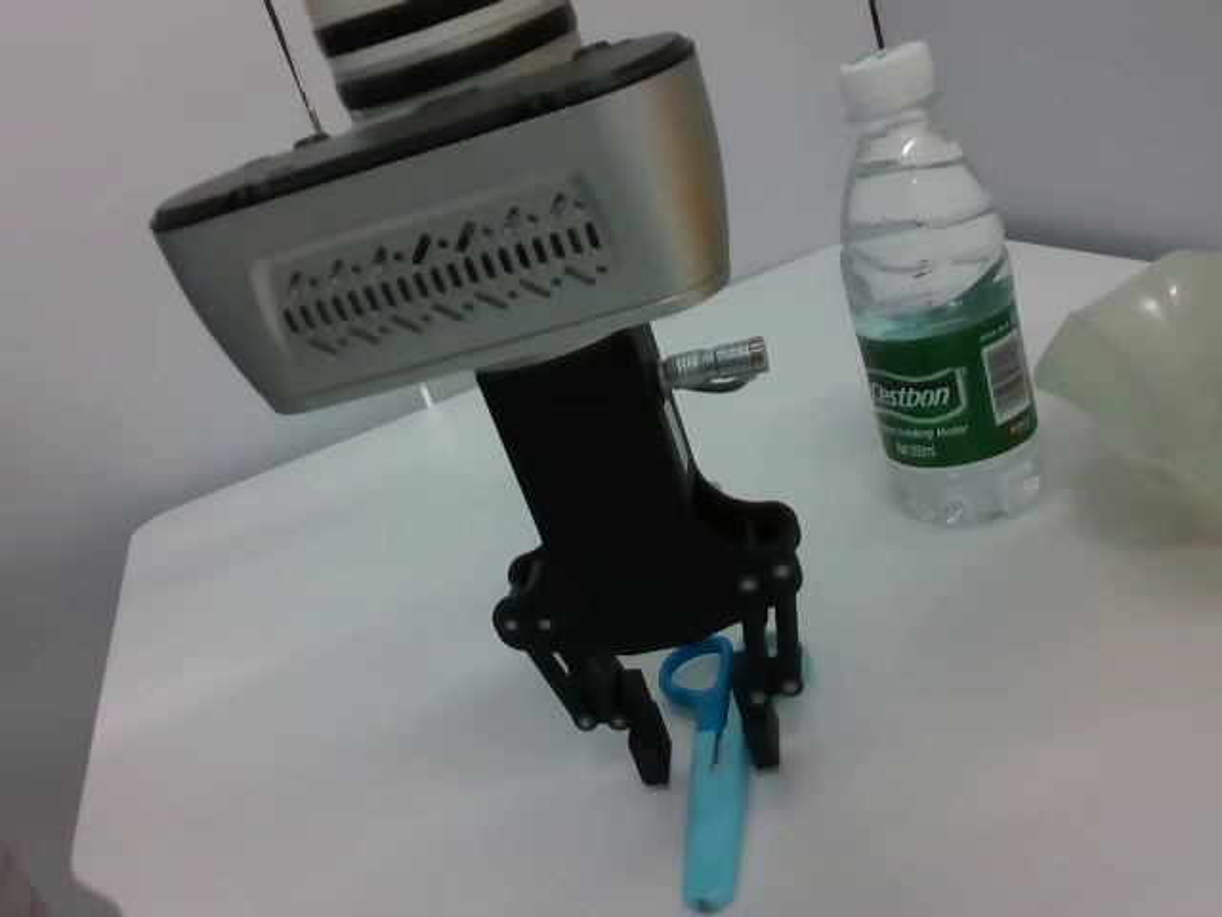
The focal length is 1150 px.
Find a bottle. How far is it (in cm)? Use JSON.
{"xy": [923, 256], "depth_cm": 41.0}
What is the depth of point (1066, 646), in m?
0.37
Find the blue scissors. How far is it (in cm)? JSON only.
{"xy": [718, 749], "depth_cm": 36.6}
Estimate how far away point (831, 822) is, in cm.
33.0
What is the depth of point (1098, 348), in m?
0.45
